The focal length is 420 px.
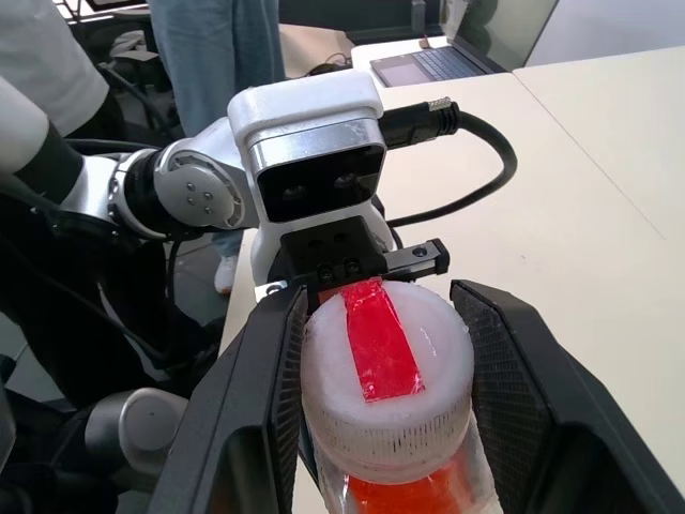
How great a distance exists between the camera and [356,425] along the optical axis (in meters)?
0.076

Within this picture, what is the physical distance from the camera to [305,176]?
12.3 cm

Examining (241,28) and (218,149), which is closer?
(218,149)

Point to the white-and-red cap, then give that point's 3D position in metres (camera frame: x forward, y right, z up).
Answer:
(368, 384), at (0.080, 0.006, -0.024)

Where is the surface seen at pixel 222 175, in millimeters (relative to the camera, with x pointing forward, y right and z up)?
(241, -66, 47)

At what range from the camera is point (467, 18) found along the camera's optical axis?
41.41 inches

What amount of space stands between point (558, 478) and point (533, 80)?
0.709 m

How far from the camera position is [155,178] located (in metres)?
0.258

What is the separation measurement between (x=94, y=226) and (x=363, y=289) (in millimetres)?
261

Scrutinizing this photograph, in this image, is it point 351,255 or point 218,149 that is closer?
point 351,255

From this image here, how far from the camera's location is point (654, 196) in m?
0.415

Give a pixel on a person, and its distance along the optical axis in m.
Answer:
(214, 64), 1.020 m

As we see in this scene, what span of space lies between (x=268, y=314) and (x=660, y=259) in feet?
1.303

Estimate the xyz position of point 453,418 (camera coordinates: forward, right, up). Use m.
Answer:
(0.079, 0.022, -0.030)

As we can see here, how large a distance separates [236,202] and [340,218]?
11.2cm

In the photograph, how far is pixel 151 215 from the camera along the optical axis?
282mm

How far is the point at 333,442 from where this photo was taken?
0.269 feet

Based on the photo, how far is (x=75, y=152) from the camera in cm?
28.9

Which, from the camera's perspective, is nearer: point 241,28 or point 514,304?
point 514,304
